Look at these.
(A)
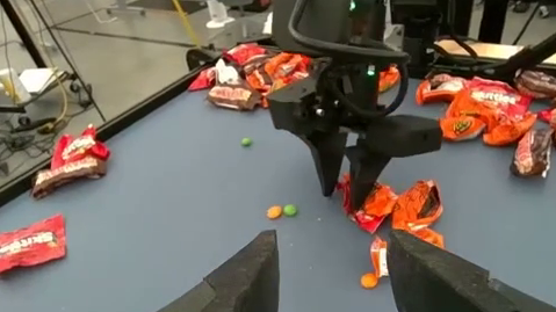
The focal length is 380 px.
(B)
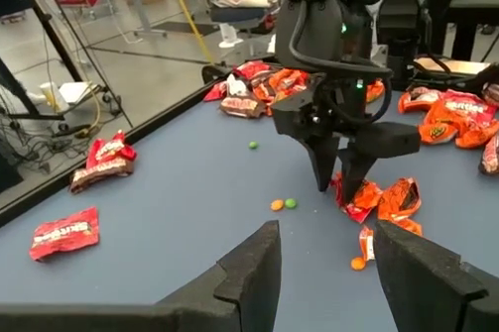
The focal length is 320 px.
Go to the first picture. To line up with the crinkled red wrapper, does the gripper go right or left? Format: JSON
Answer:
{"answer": "left"}
